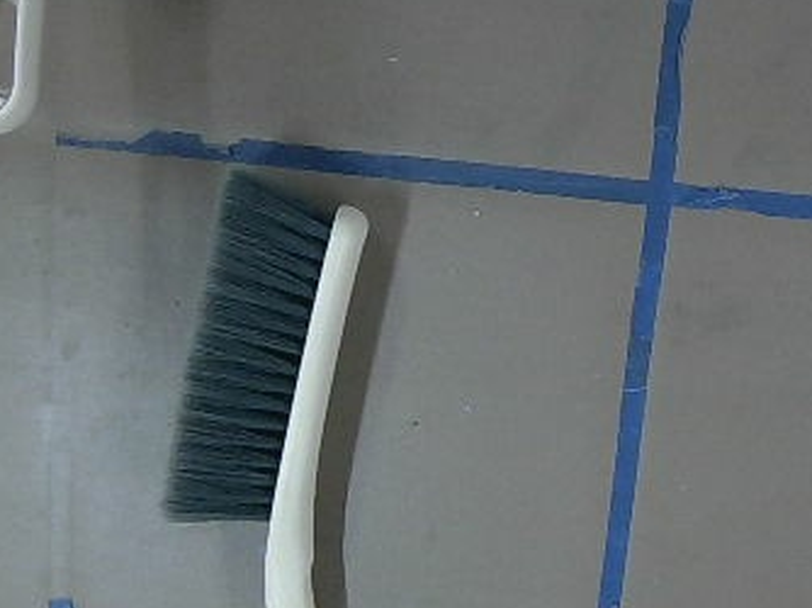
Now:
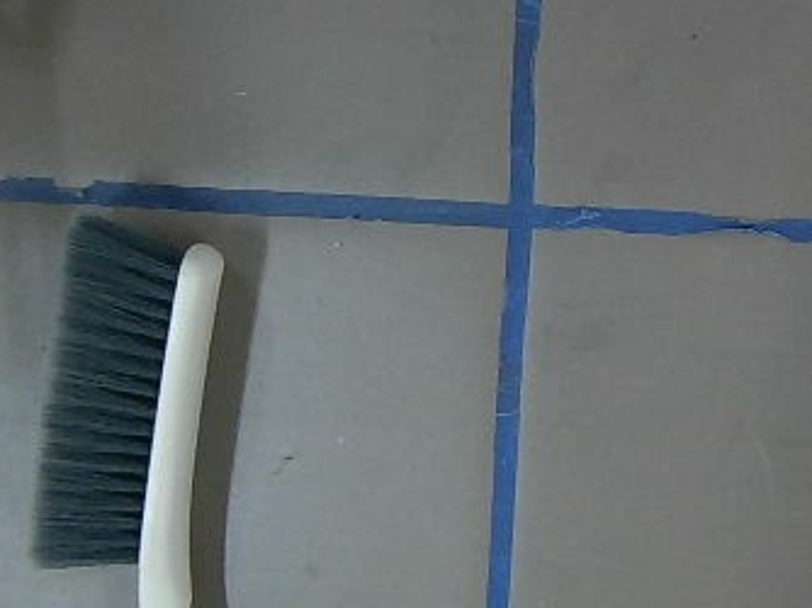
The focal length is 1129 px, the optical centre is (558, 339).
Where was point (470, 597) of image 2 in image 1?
[583, 570]
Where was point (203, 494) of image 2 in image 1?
[325, 457]
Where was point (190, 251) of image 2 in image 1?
[339, 212]
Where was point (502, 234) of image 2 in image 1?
[640, 210]
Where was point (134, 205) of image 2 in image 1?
[276, 164]
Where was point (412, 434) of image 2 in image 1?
[537, 405]
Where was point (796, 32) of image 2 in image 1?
out of view
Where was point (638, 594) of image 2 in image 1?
[750, 574]
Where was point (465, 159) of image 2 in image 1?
[610, 134]
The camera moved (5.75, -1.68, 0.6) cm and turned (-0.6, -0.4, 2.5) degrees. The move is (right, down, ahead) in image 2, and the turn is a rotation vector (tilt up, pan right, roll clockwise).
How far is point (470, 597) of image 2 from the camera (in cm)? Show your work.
Same point in image 1: (583, 570)
Lens distortion: small
Corrected for the turn = (583, 570) rotated by (0.6, 0.4, -2.5) degrees = (601, 556)
Disparity in x = 601 − 470 = 131 px
Pixels from centre = 601 − 558 = 43 px
Depth = (focal length × move right − pixels from centre × move ahead) ÷ disparity = (1129 × 5.75 − 43 × 0.6) ÷ 131 = (6491.75 − 25.8) ÷ 131 = 6465.95 ÷ 131 = 49.4 cm
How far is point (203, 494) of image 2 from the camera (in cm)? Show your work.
Same point in image 1: (325, 457)
Lens distortion: small
Corrected for the turn = (325, 457) rotated by (0.6, 0.4, -2.5) degrees = (339, 455)
Disparity in x = 339 − 203 = 136 px
Pixels from centre = 339 − 558 = -219 px
Depth = (focal length × move right − pixels from centre × move ahead) ÷ disparity = (1129 × 5.75 − (-219) × 0.6) ÷ 136 = (6491.75 − (-131.4)) ÷ 136 = 6623.15 ÷ 136 = 48.7 cm
